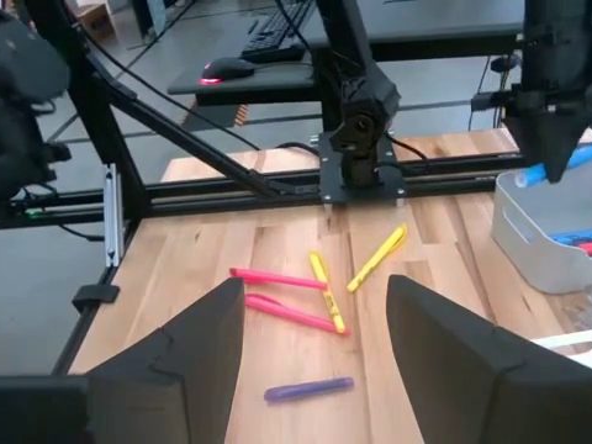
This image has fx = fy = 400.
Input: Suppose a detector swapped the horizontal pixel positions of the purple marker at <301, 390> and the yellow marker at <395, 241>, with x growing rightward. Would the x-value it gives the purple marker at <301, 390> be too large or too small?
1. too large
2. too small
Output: 1
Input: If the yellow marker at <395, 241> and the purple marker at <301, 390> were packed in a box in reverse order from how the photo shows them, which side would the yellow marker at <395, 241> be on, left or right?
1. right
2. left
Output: 2
